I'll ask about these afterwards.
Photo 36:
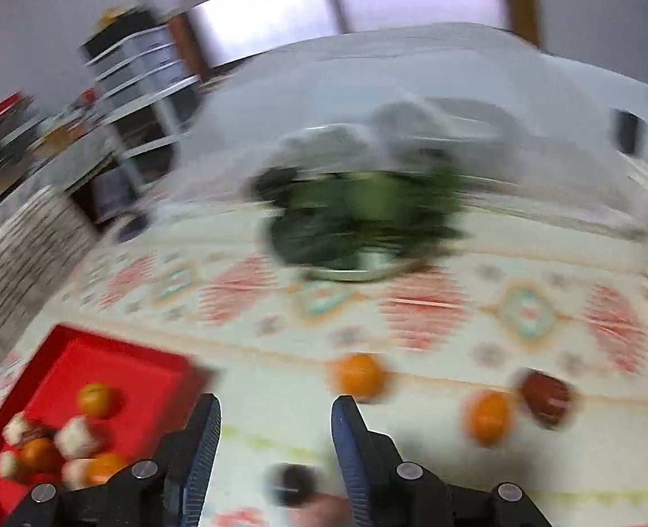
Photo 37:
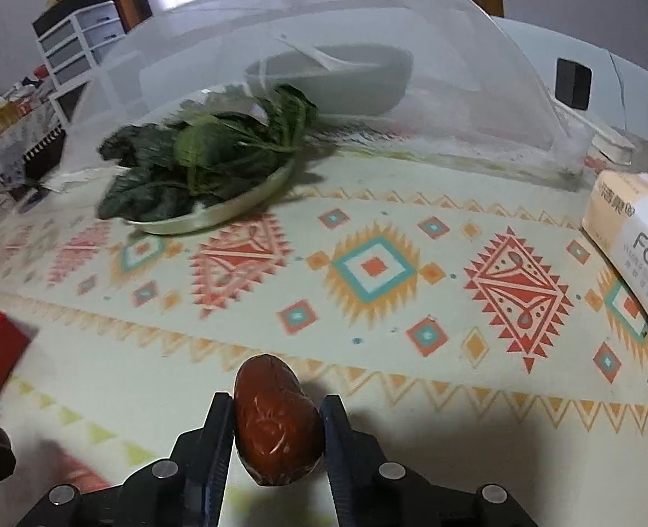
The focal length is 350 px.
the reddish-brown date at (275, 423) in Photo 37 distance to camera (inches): 3.7
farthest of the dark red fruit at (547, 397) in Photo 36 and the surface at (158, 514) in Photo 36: dark red fruit at (547, 397) in Photo 36
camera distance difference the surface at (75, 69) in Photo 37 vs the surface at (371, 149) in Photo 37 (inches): 28.6
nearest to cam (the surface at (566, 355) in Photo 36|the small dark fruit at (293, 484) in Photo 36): small dark fruit at (293, 484) in Photo 36
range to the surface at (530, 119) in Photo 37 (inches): 9.6
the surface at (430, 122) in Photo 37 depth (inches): 11.8
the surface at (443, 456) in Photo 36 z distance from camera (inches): 7.2
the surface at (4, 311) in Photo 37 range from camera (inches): 9.2
